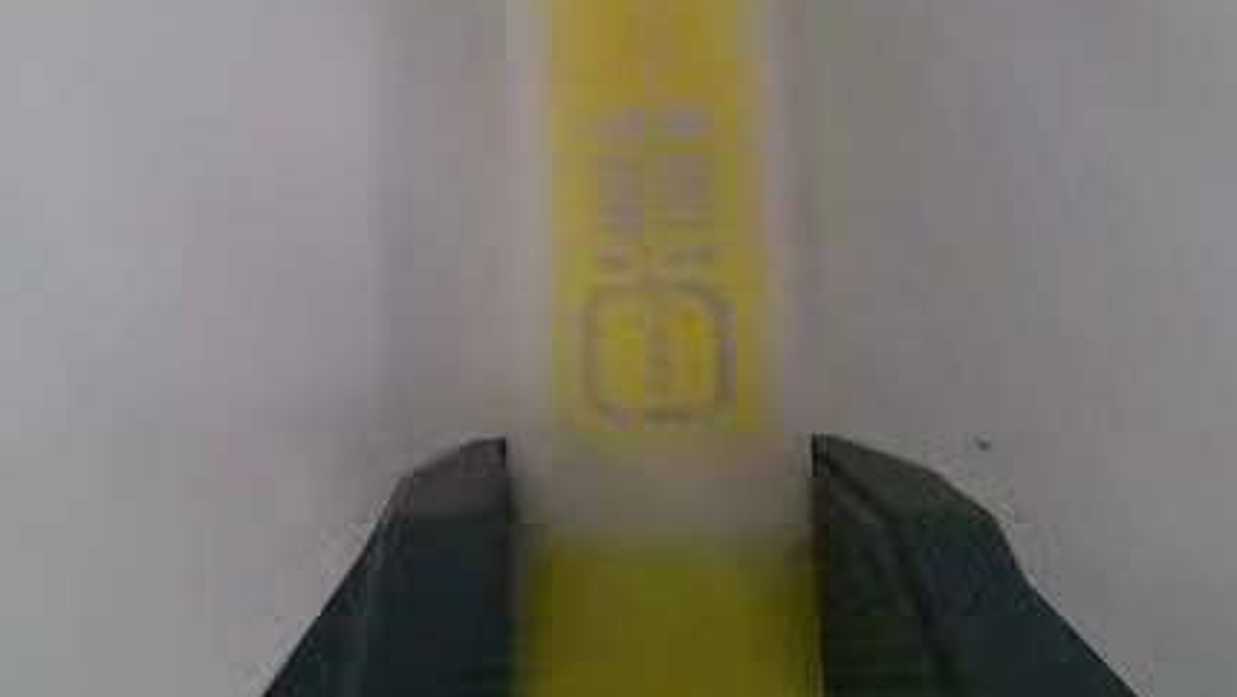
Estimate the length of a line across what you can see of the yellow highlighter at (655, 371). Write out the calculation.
Actual size ≈ 2.2 cm
Edge pixels: (522, 372), (791, 371)
Size in the image = √((791 − 522)² + (372 − 371)²) = 269 px
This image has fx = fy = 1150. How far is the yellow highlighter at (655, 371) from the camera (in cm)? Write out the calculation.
Depth = focal length × actual size ÷ size in the image = 1150 × 2.2 ÷ 269 = 9.4 cm
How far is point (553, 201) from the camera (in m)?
0.094
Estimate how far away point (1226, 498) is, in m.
0.100
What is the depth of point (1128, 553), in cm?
9.9
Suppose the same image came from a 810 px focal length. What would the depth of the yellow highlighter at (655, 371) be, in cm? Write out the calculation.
Depth = focal length × actual size ÷ size in the image = 810 × 2.2 ÷ 269 = 6.6 cm
